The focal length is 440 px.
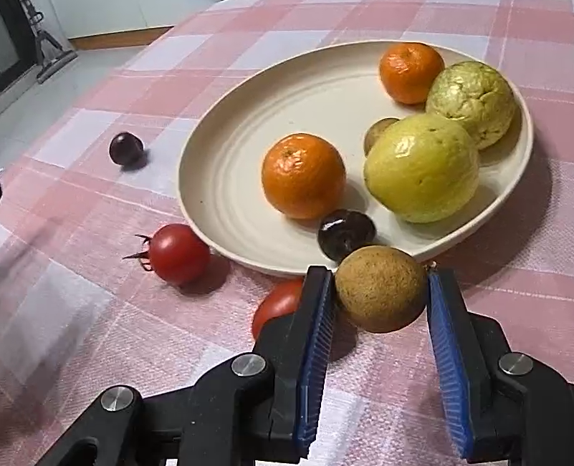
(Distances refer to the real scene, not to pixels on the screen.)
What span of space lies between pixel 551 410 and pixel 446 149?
12.6 cm

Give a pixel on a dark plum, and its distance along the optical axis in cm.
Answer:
(346, 232), 18.5 cm

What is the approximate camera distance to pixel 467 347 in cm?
8.5

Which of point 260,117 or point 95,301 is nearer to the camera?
point 95,301

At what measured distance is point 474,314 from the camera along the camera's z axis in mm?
96

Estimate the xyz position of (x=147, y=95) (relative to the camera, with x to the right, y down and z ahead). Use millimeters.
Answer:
(-137, -124, 390)

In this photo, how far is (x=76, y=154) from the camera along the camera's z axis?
35.4cm

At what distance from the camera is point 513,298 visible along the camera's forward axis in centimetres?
16.5

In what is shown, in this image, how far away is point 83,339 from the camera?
8.61 inches

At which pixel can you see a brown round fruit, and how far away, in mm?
[380, 293], 113 mm

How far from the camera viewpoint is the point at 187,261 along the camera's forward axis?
20.9cm

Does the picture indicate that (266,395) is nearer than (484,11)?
Yes

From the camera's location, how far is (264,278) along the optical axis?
0.697ft

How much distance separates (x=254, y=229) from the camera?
0.23m

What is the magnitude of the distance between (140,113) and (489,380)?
36.3 centimetres

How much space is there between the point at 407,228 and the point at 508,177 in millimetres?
54

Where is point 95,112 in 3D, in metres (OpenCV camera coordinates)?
(-0.197, -0.112, 0.401)

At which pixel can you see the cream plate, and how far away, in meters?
[230, 182], 0.261 meters

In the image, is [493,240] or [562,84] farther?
[562,84]
